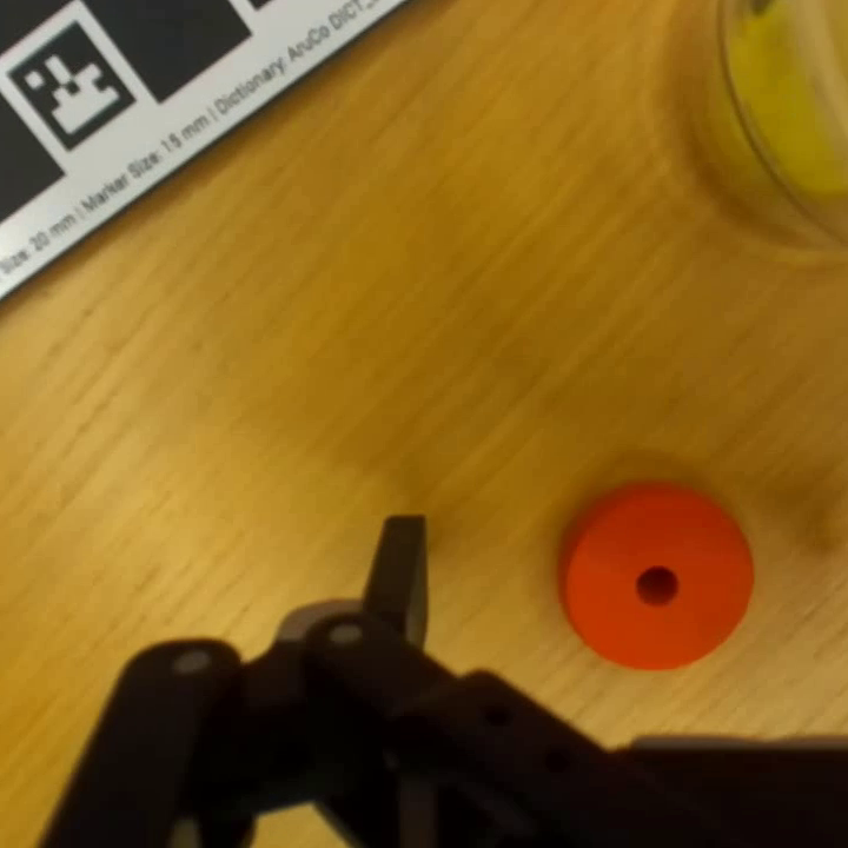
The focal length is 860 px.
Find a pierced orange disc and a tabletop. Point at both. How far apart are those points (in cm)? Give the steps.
Pierced orange disc: pixel (611, 577), depth ≈ 16.3 cm
Tabletop: pixel (35, 530), depth ≈ 16.9 cm
Offset in the image plane ≈ 11.2 cm
Depth offset = 16.9 − 16.3 = 0.6 cm
Total distance = √(offset in the image plane² + depth offset²) = √(11.2² + 0.6²) = 11.2 cm
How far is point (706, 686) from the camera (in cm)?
18.0
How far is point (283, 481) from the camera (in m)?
0.168
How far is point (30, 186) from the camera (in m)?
0.148
